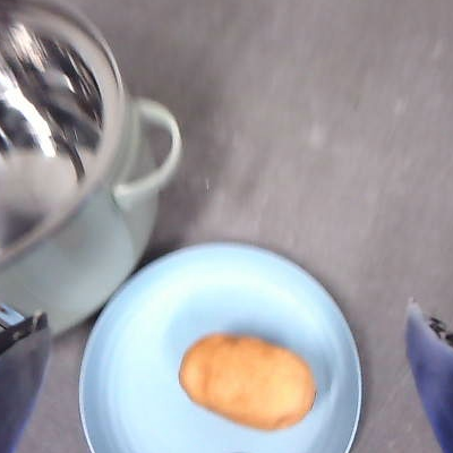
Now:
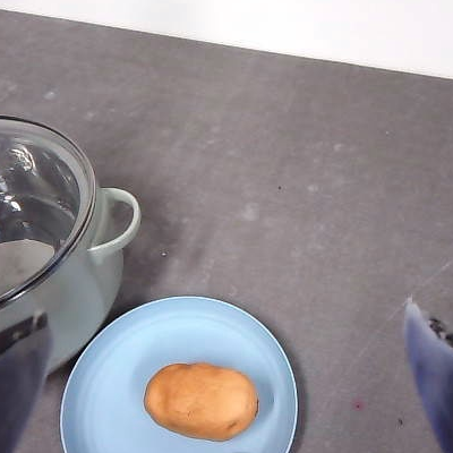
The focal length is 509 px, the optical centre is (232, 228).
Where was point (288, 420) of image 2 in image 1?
[348, 411]
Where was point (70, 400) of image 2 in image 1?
[91, 364]
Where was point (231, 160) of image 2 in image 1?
[297, 60]
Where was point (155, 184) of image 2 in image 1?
[200, 87]
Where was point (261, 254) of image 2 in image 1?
[326, 193]
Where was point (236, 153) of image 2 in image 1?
[304, 50]
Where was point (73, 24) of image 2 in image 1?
out of view
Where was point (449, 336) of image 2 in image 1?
on the gripper
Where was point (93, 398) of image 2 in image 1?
[118, 360]
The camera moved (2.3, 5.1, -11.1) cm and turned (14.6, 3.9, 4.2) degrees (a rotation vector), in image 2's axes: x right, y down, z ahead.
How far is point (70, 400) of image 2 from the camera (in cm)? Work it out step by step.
In image 1: (91, 364)
Lens distortion: small
Without the rotation = (91, 364) rotated by (-14.6, -3.9, -4.2) degrees = (51, 535)
Parallax in y = 535 − 400 = 135 px
Pixels from centre = 535 − 228 = 307 px
Depth = (focal length × move down − pixels from centre × move ahead) / parallax = (509 × 5.1 − 307 × (-11.1)) / 135 = (2595.9 − (-3407.7)) / 135 = 6003.6 / 135 = 44.5 cm
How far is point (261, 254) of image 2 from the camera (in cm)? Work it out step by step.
In image 1: (326, 193)
Lens distortion: small
Without the rotation = (326, 193) rotated by (-14.6, -3.9, -4.2) degrees = (293, 318)
Parallax in y = 318 − 254 = 64 px
Pixels from centre = 318 − 228 = 90 px
Depth = (focal length × move down − pixels from centre × move ahead) / parallax = (509 × 5.1 − 90 × (-11.1)) / 64 = (2595.9 − (-999)) / 64 = 3594.9 / 64 = 56.2 cm
